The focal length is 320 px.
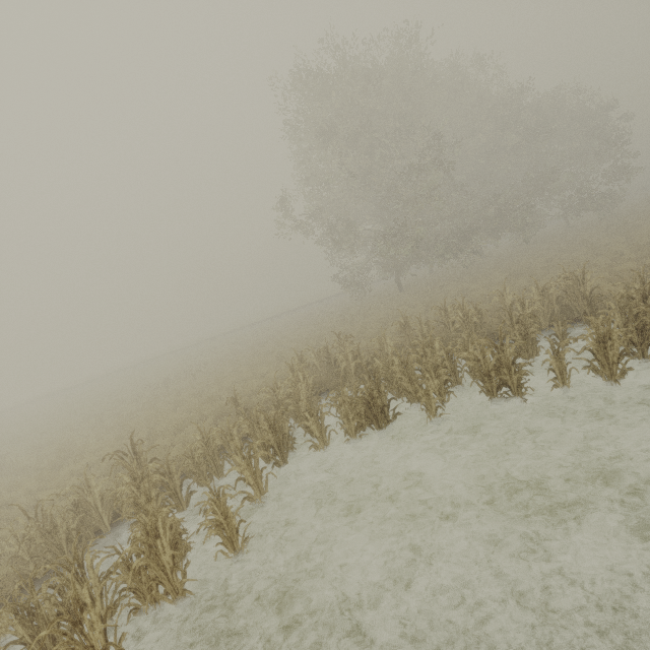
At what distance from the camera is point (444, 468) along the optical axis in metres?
6.96

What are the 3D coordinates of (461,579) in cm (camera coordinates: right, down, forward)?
(197, 367, 468)

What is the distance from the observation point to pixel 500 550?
4895 millimetres

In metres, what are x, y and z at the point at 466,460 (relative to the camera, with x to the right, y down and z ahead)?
(3.03, 2.90, 6.95)

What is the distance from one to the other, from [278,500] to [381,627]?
356 centimetres

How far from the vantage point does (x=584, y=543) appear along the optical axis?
15.1ft

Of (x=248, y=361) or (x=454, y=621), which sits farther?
(x=248, y=361)

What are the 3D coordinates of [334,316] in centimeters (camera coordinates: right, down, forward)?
(76, -68, 2552)

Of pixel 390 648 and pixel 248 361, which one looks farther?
pixel 248 361

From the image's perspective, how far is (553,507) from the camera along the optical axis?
5.29 m

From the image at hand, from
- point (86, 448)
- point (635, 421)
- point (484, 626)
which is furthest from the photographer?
point (86, 448)

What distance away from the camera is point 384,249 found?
74.3 ft

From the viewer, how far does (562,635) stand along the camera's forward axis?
3.74m

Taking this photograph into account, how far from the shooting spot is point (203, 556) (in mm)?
6508

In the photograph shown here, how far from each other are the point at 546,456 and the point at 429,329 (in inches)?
224

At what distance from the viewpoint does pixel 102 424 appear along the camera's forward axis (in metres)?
17.2

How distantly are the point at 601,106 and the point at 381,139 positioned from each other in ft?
71.3

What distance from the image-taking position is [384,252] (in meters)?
22.6

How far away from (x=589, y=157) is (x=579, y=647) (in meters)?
34.0

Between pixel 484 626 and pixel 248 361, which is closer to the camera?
pixel 484 626

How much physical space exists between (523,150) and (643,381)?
24644 millimetres

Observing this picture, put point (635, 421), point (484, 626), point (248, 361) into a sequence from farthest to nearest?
point (248, 361), point (635, 421), point (484, 626)
